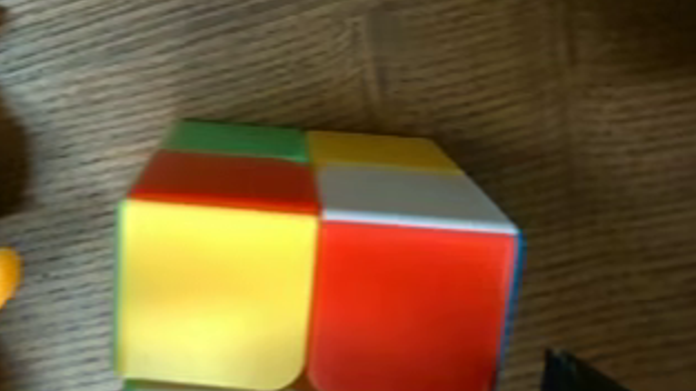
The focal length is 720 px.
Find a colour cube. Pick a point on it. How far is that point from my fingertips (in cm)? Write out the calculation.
Where the fingertips would meet: at (249, 387), depth ≈ 9.5 cm
Colour cube: at (316, 245), depth ≈ 8.9 cm
Forward = object depth - fingertip depth = 8.9 - 9.5 = -0.6 cm
Right of the fingertips ≈ 0.8 cm
Down from the fingertips ≈ -2.0 cm
Straight-line distance = sqrt(forward^2 + right^2 + down^2) = sqrt((-0.6)^2 + 0.8^2 + (-2.0)^2) = 2.2 cm
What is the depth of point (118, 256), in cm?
9.1
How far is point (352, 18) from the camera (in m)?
0.133
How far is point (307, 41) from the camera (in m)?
0.134
